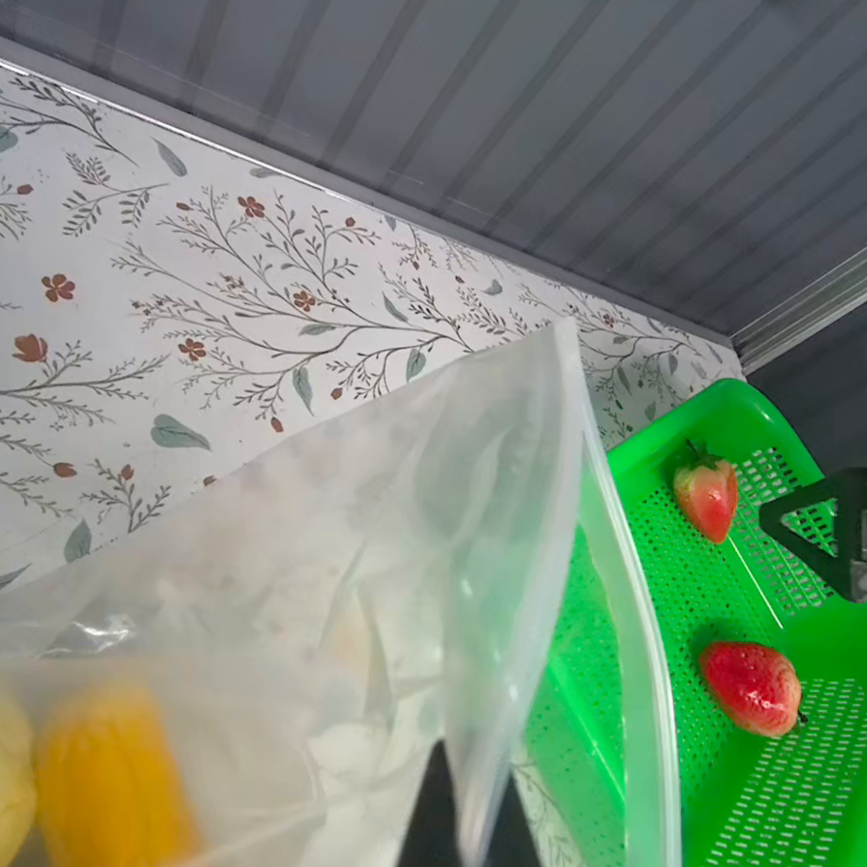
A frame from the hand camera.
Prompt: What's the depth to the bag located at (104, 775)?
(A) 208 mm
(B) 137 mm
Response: (A) 208 mm

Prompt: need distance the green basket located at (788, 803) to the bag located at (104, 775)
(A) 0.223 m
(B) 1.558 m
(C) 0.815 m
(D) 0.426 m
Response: (D) 0.426 m

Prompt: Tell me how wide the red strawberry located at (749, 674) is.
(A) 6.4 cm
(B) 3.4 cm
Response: (A) 6.4 cm

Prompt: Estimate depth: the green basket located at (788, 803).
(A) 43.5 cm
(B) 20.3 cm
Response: (A) 43.5 cm

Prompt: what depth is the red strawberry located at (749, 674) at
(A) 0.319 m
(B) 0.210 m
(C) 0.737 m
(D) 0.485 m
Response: (D) 0.485 m

